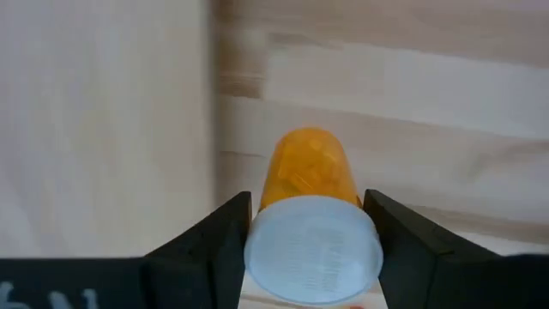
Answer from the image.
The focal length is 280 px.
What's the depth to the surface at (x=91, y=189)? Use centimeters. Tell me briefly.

Along the camera's viewing axis, the surface at (x=91, y=189) is 18.6 centimetres out.

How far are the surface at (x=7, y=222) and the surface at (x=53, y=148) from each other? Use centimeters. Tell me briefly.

Measured in 3D, the distance from the surface at (x=7, y=222) to the surface at (x=53, y=148) is 9.0 centimetres.

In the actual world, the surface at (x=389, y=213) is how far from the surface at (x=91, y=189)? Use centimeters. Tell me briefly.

The surface at (x=389, y=213) and the surface at (x=91, y=189) sit about 18.9 centimetres from each other.

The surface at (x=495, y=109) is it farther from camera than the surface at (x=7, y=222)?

No.

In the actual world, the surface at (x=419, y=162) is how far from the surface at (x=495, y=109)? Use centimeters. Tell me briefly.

Measured in 3D, the distance from the surface at (x=419, y=162) to the surface at (x=495, y=109) is 5.6 centimetres.

